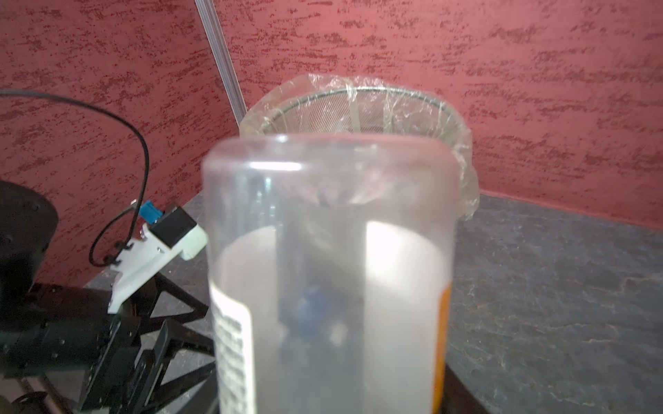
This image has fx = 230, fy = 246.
Pixel (545, 386) is how far from pixel (163, 232), in millimeters? No need to be exact. Say it as you would aloud.
five hundred nine millimetres
Which lies at the greater depth: pixel (128, 316) or pixel (182, 70)?
pixel (182, 70)
Does pixel (163, 232) fall at a range of less than 500 millimetres from the camera? Reply YES or NO.
YES
Estimate the distance between the camera and pixel (545, 386). Answer in millimeters. No need to be exact. Say it as you would aloud.
three hundred twenty millimetres
how far is it pixel (182, 70) to pixel (53, 123)
Answer in millimeters. No need to be exact. Say it as you would aloud.
three hundred seven millimetres
Between pixel (53, 123) and pixel (140, 37), what's closest to the camera?
pixel (53, 123)
what is distance of pixel (390, 76) to the camera
Answer in millimeters. No need to be exact. Say it as you would aloud.
five hundred forty-eight millimetres
